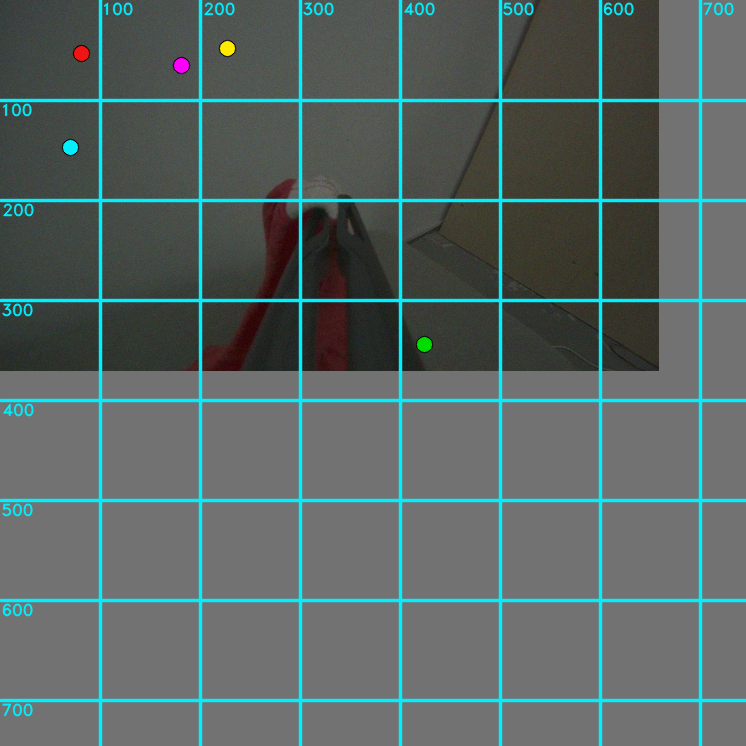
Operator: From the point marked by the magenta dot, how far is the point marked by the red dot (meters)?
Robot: 0.111
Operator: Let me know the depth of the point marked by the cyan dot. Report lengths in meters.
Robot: 0.298
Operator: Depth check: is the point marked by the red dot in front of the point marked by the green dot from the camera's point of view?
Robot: Yes.
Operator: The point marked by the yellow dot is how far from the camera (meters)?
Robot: 0.373
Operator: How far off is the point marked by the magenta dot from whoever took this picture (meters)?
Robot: 0.345
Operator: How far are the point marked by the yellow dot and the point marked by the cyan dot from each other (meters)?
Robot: 0.249
